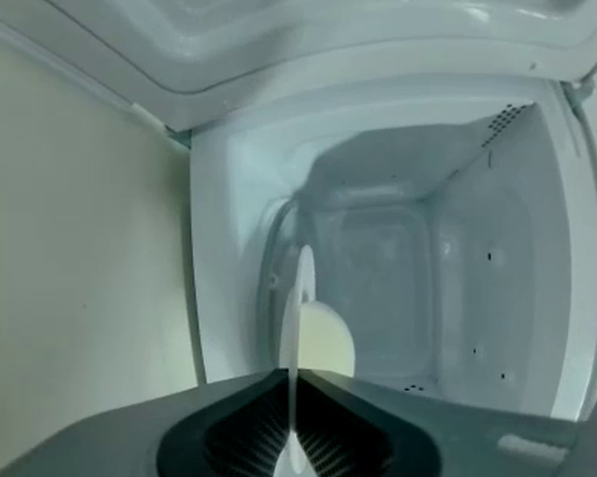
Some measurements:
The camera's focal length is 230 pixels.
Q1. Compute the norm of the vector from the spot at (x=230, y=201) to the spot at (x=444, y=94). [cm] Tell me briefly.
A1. It's about 13.0 centimeters.

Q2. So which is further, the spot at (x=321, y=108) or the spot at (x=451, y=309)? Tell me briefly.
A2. That would be the spot at (x=451, y=309).

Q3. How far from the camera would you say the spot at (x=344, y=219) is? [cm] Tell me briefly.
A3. About 37.6 centimeters.

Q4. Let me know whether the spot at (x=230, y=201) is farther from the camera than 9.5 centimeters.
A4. Yes

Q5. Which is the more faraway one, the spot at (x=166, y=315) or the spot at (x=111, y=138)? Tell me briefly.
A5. I'd go with the spot at (x=166, y=315).

